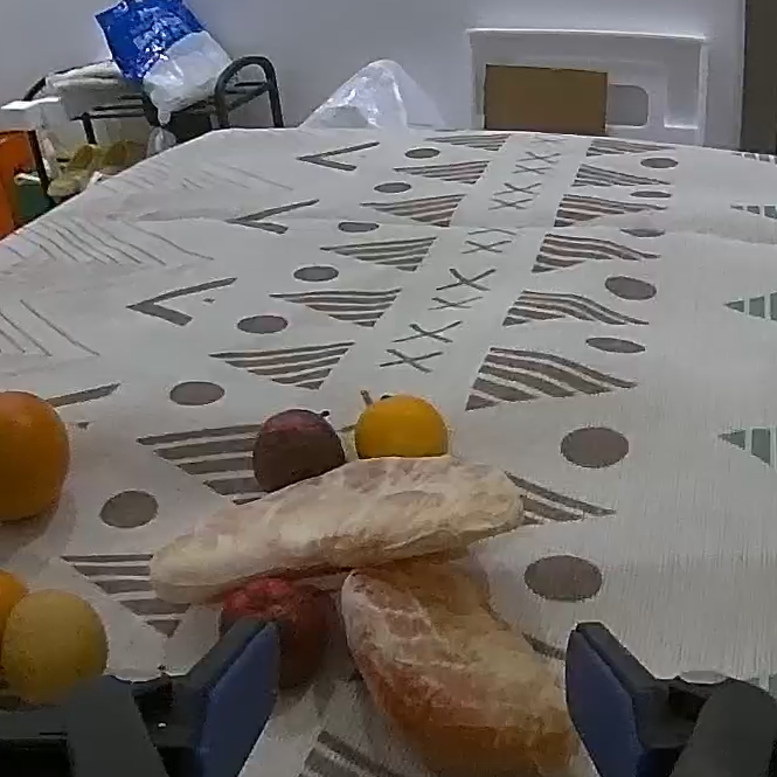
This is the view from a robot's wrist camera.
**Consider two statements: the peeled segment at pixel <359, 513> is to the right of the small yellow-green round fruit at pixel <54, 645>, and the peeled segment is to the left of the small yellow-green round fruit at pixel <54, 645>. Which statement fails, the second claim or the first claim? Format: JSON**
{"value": "the second claim"}

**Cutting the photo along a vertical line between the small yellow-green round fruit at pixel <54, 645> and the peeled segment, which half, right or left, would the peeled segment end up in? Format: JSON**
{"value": "right"}

